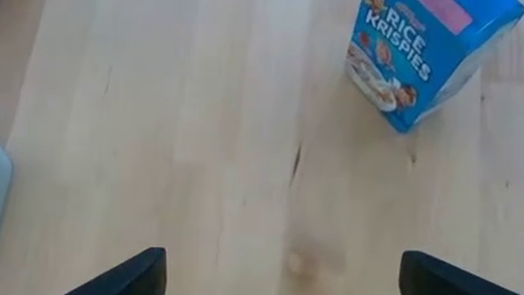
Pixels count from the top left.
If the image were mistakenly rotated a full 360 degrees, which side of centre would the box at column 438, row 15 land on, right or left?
right
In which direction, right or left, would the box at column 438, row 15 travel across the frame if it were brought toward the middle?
left
